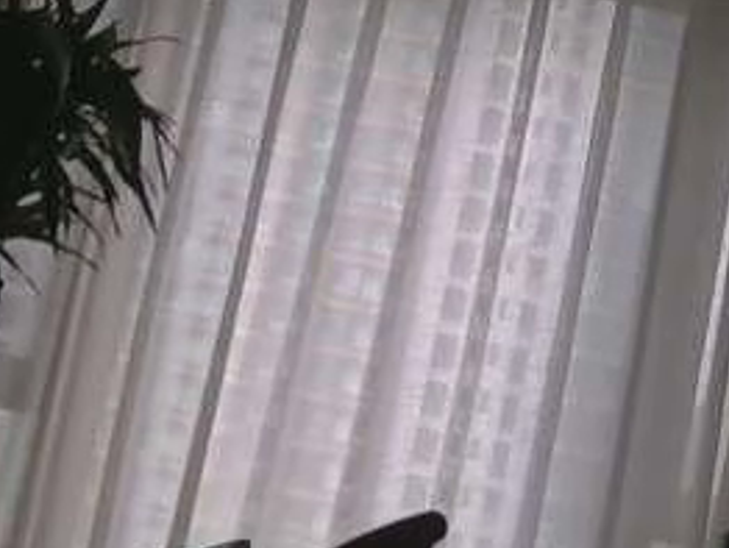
Say the depth of the spot at (x=365, y=123). I need it in m. Roughly is fine. Just the number.
Answer: 2.6
how far is it the spot at (x=546, y=207) to the spot at (x=126, y=452)
I need it in m. Roughly is fine. Just the number.
Answer: 1.1
From this vantage point, how far off is the spot at (x=126, y=452), in m? Roughly is fine. Just the number.
Answer: 2.5
